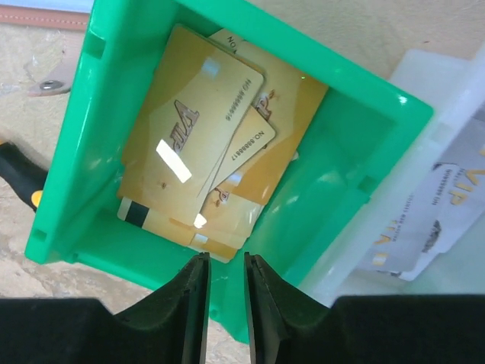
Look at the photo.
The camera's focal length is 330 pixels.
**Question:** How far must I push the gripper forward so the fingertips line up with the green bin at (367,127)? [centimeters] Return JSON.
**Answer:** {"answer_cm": 2.9}

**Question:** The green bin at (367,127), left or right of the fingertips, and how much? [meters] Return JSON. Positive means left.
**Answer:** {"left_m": -0.059}

